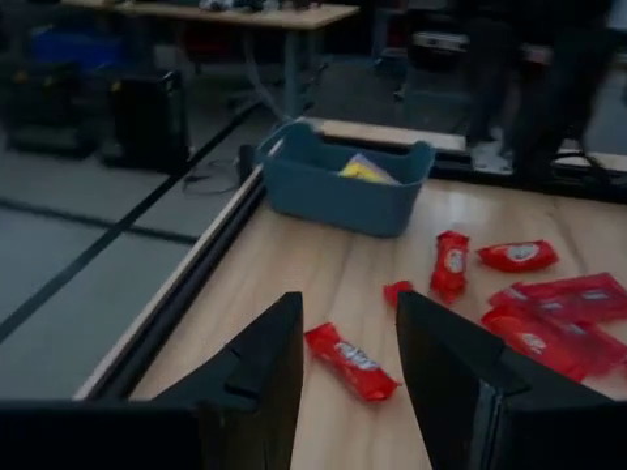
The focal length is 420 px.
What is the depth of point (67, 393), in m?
1.248
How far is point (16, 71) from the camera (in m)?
2.273
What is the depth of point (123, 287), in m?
1.625
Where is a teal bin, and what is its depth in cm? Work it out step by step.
Pixel: (362, 206)
Endpoints: (263, 166), (418, 192)
Span in pixels = √((418 - 263)² + (192 - 166)²) = 157 px
Real span ≈ 17.9 cm
Depth = focal length · real span / span in pixels = 420 · 17.9 / 157 = 47.9 cm
